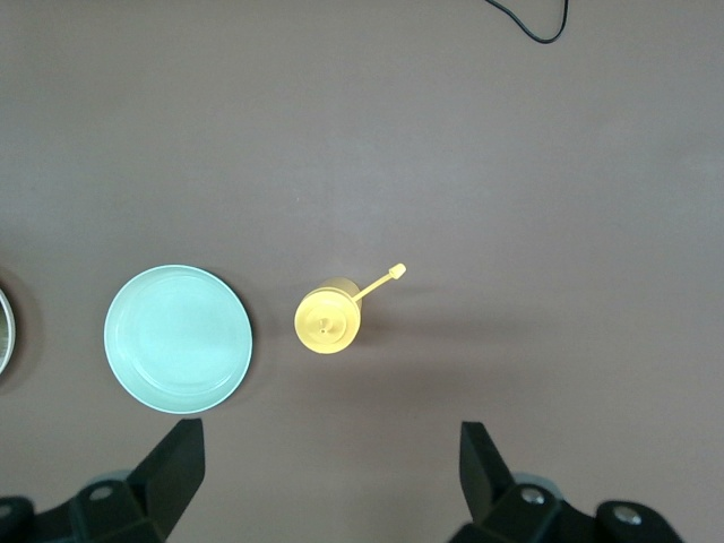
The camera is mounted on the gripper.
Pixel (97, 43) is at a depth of 57.4 centimeters.
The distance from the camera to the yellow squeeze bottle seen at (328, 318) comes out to 41.1 centimeters.
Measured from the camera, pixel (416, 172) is 56.7 centimeters away.
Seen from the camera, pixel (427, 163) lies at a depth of 56.6 centimeters.
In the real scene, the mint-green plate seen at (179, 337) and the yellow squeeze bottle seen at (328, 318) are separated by 28.5 centimeters, point to point.
